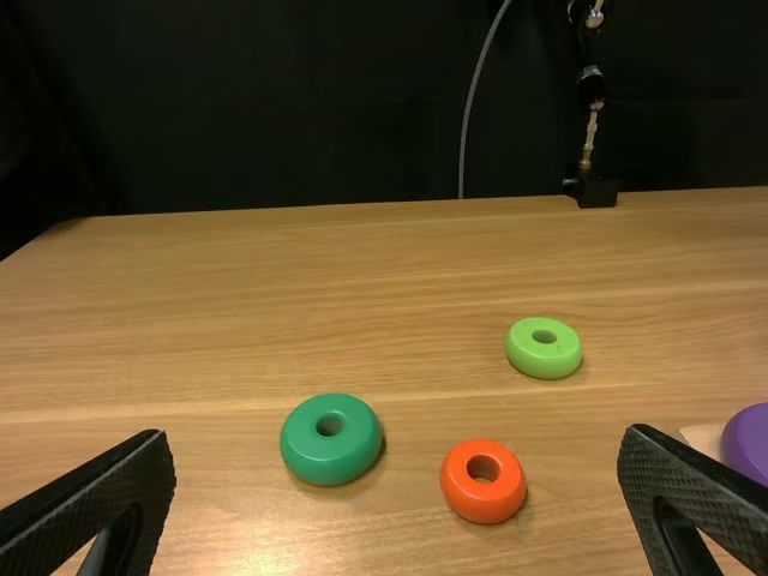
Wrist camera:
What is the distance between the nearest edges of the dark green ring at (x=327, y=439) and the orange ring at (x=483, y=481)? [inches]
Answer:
roughly 1.5 inches
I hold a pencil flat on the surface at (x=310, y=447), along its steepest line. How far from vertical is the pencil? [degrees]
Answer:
roughly 88 degrees
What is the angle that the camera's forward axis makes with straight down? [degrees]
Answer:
roughly 59 degrees
